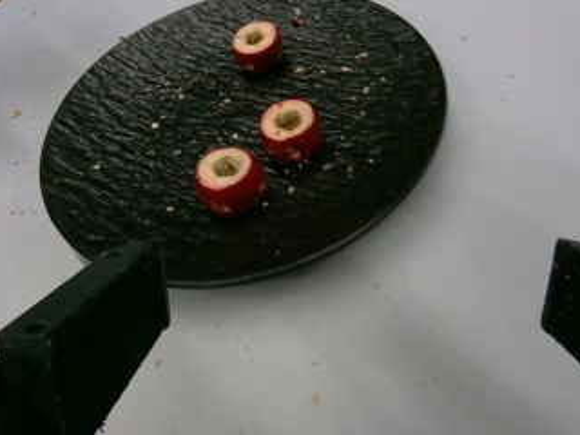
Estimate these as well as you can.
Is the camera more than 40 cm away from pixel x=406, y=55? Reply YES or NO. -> NO
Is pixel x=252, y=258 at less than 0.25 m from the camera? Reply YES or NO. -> YES
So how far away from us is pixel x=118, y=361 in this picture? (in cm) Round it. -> 7 cm
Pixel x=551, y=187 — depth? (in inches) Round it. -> 7 in
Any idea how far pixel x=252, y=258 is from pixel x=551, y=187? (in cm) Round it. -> 14 cm
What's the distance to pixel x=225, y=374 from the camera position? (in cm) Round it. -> 15 cm
